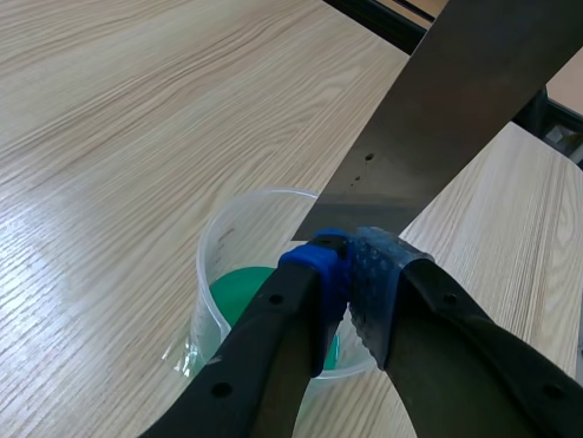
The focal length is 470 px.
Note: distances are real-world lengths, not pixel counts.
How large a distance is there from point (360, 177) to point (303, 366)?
0.080 metres

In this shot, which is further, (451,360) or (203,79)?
(203,79)

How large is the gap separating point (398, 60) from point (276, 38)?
0.487 ft

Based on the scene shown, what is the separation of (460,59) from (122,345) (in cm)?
20.7

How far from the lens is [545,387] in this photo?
6.6cm

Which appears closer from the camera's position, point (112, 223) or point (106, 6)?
point (112, 223)

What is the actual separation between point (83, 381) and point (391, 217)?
168mm

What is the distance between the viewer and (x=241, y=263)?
251mm

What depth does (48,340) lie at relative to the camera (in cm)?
23.3

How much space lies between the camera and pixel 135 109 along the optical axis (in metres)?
0.354

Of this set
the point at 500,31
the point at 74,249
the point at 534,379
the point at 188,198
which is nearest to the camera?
the point at 534,379

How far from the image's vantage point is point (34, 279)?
9.87 inches

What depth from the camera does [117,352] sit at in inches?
9.43

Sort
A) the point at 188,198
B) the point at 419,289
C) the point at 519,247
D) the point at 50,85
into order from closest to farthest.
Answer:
the point at 419,289 < the point at 188,198 < the point at 50,85 < the point at 519,247

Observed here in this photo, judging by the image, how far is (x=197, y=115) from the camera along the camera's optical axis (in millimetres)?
372

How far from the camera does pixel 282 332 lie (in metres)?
0.082

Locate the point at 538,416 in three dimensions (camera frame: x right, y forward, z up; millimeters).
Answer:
(34, 61, -27)

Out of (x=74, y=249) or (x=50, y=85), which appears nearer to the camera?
(x=74, y=249)

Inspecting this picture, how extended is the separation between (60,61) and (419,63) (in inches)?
12.58

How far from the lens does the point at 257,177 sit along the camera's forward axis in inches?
13.75

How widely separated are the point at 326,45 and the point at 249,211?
34.3 centimetres

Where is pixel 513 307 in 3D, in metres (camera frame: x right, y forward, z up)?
(0.171, 0.347, -0.068)

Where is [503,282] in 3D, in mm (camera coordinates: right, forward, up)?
(169, 360, -51)
